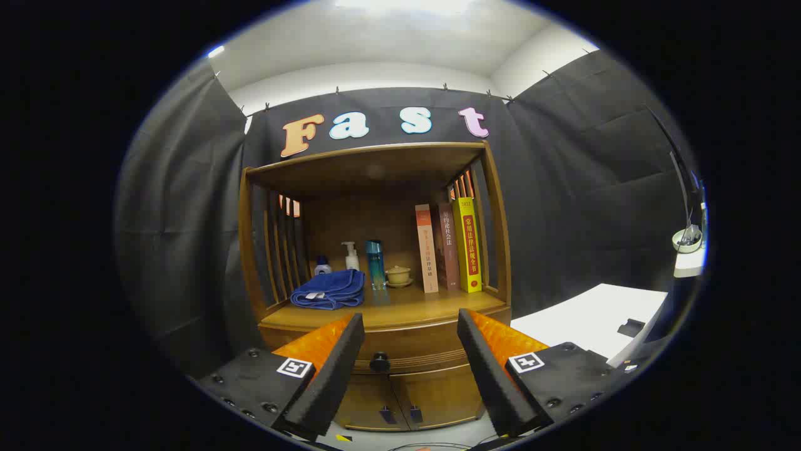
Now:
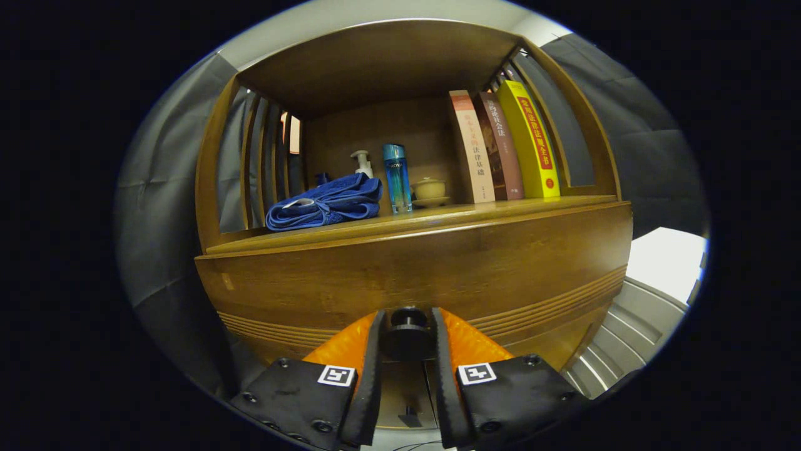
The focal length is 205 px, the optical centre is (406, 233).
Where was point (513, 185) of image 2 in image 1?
[452, 280]
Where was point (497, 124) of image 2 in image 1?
[447, 235]
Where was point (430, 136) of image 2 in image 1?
[402, 228]
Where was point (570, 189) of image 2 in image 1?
[486, 289]
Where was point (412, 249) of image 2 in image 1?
[381, 336]
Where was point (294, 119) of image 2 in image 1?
[295, 202]
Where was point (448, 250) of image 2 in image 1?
[396, 336]
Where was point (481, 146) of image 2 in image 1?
[432, 255]
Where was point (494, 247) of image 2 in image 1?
[417, 335]
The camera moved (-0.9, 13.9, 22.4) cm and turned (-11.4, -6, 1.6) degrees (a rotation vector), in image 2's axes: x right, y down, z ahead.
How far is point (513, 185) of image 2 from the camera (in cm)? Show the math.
Same point in image 1: (452, 280)
Lens distortion: too large to triangulate
Depth by eye ~ 34.4 cm
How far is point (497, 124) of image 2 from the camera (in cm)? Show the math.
Same point in image 1: (447, 235)
Lens distortion: too large to triangulate
Depth by eye ~ 32.0 cm
